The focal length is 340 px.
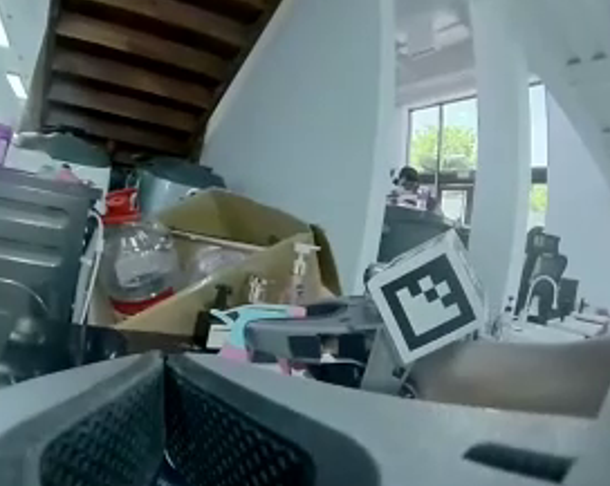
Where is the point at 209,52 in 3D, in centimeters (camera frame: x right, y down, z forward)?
(-51.8, -119.6, 187.7)

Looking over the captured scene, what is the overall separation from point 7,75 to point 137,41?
93.71 inches

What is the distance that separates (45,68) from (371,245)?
205.9 cm

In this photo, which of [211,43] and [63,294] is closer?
[63,294]

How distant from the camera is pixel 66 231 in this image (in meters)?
0.62

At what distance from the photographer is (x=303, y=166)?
1.61 metres

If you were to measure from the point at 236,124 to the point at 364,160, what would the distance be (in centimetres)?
116.2

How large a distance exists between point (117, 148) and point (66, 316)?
5.936ft

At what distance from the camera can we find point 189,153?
243.8 centimetres

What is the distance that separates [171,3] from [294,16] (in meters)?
0.72

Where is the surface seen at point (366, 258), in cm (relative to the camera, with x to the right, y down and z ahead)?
(22.7, 5.8, 134.3)

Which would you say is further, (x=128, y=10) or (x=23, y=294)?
(x=128, y=10)

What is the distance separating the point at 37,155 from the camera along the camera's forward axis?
0.70 m

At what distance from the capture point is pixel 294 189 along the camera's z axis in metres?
1.65

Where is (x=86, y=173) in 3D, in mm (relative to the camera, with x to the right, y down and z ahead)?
(-895, -285, 1192)

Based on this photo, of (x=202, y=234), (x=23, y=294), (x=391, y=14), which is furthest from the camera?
(x=391, y=14)

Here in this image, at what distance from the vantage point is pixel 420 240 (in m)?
1.63

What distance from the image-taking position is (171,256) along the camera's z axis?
922 mm

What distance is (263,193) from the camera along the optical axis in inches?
72.50

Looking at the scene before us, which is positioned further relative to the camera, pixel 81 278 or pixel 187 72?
pixel 187 72

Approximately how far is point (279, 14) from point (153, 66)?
2.807 ft

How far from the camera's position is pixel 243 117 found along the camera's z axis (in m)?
2.12

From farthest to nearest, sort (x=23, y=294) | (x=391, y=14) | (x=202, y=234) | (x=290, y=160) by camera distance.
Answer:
1. (x=290, y=160)
2. (x=391, y=14)
3. (x=202, y=234)
4. (x=23, y=294)
